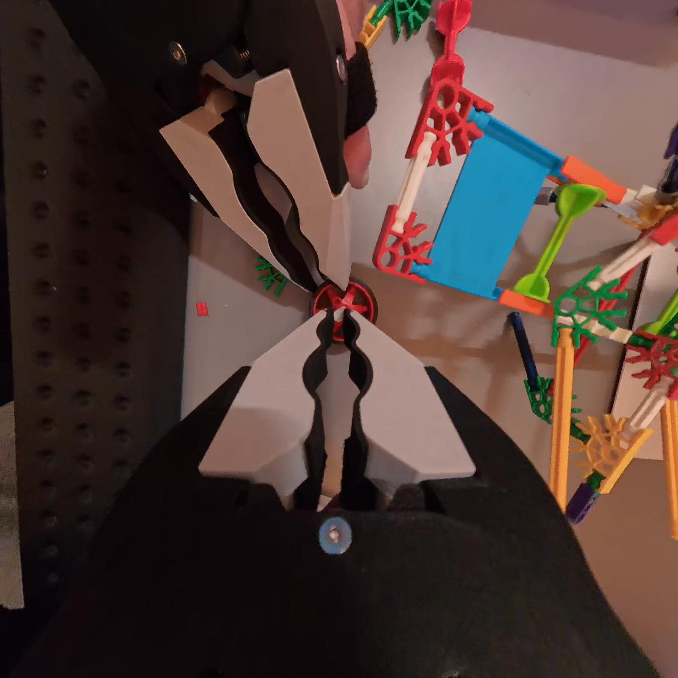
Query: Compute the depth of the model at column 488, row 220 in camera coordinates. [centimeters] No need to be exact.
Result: 12 centimeters.
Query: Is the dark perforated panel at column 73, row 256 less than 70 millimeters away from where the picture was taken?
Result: No.
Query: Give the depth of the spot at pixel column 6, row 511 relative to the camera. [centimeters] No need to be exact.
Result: 109 centimeters.
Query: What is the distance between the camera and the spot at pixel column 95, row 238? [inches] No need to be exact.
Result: 6 inches.
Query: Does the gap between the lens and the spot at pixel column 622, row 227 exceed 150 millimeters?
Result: Yes.
